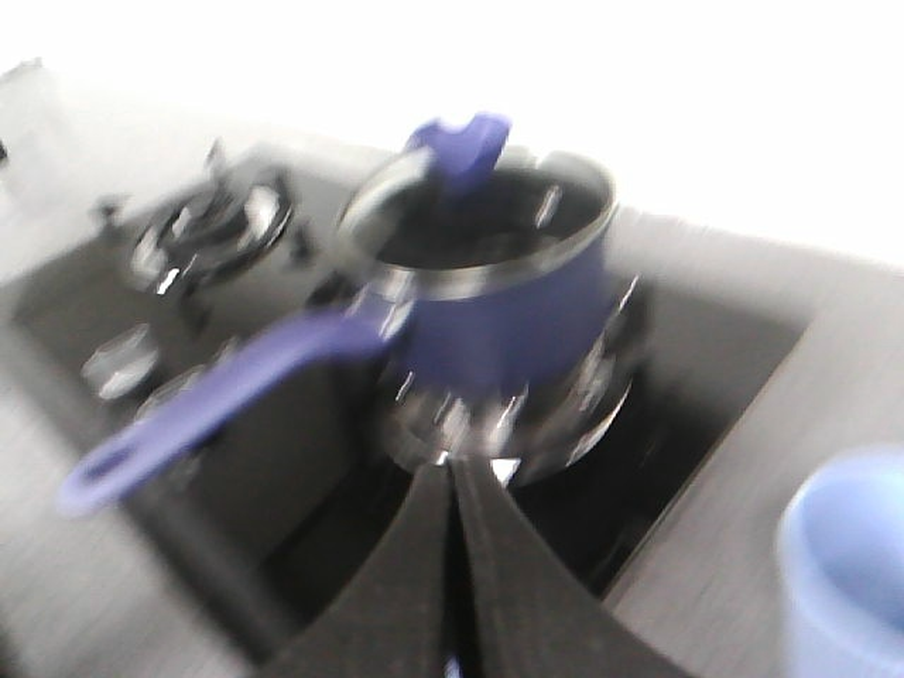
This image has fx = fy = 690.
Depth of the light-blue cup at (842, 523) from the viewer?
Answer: 291 mm.
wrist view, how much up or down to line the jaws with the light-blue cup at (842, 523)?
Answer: Down 109 mm.
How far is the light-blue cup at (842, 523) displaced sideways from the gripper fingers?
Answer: Right 162 mm.
